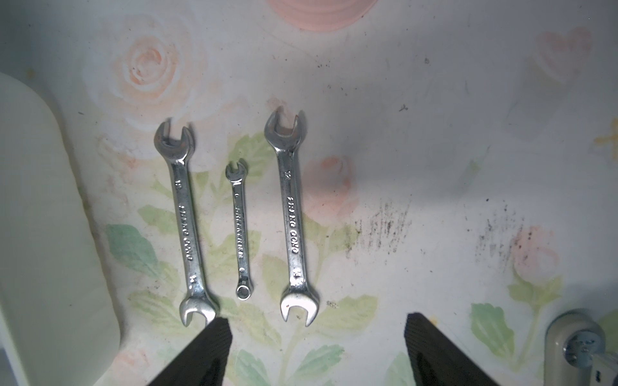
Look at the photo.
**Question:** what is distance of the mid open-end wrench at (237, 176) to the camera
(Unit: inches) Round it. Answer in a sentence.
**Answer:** Looking through the camera, the mid open-end wrench at (237, 176) is about 6 in away.

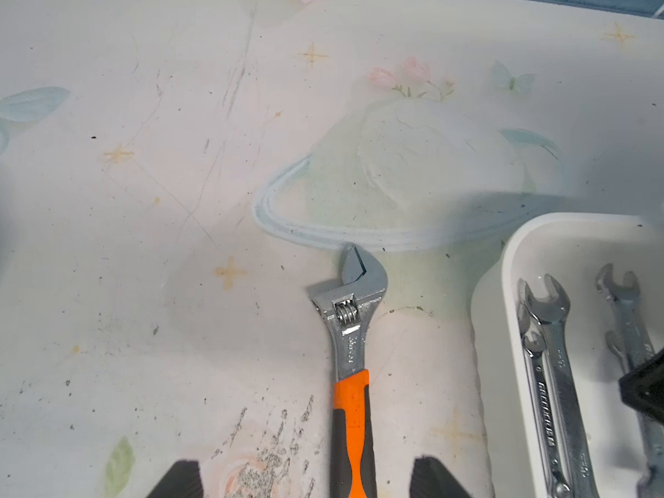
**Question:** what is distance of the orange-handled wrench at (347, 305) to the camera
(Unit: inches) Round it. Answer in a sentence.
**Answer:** Looking through the camera, the orange-handled wrench at (347, 305) is about 10 in away.

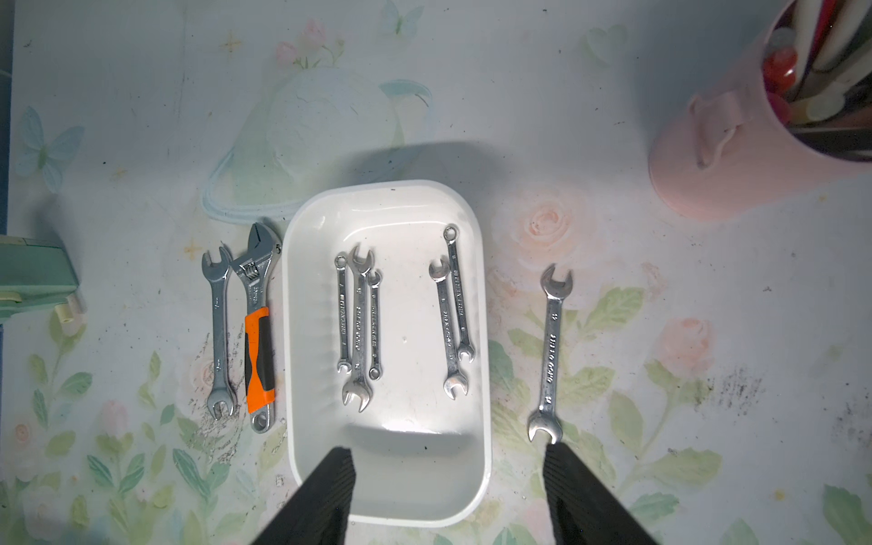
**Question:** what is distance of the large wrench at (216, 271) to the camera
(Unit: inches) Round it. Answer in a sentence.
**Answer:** Looking through the camera, the large wrench at (216, 271) is about 14 in away.

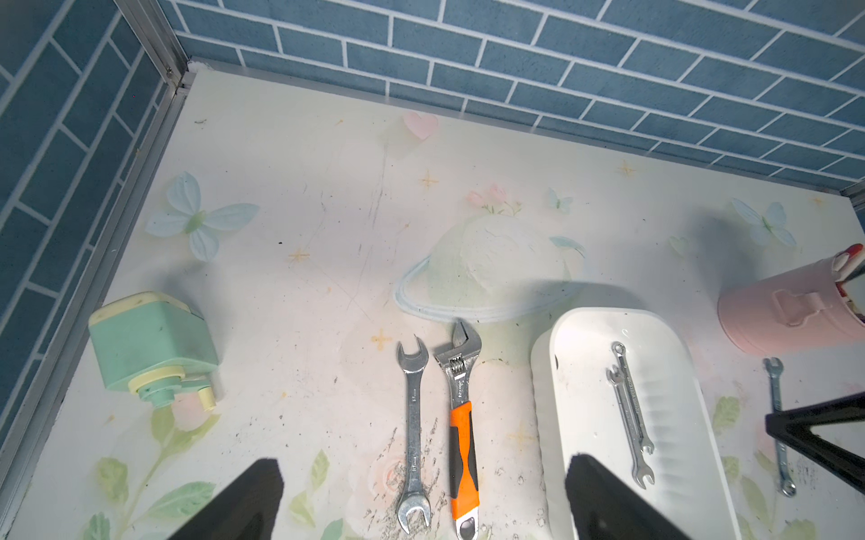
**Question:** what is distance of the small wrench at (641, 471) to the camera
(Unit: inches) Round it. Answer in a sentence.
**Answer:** Looking through the camera, the small wrench at (641, 471) is about 13 in away.

